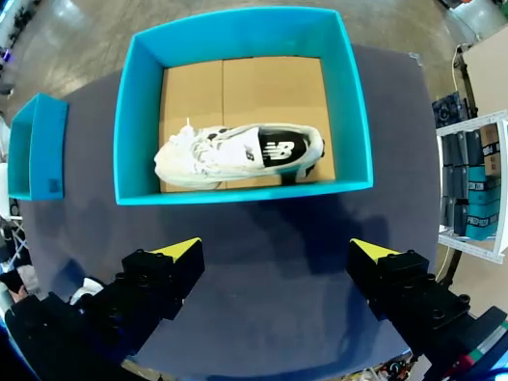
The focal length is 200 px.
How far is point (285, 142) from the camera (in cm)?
33.4
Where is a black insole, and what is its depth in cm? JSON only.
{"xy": [283, 148], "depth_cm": 33.4}
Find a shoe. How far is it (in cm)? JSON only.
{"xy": [201, 158], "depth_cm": 28.7}
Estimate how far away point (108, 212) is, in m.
0.360
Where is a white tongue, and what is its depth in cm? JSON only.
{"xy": [240, 150], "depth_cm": 27.2}
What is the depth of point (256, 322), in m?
0.369
